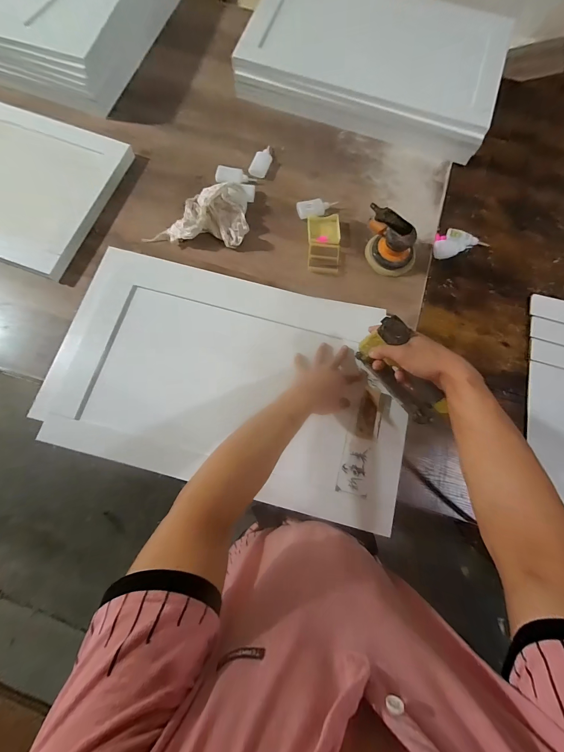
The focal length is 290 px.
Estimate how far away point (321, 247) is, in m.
0.714
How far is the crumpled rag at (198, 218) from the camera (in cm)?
71.2
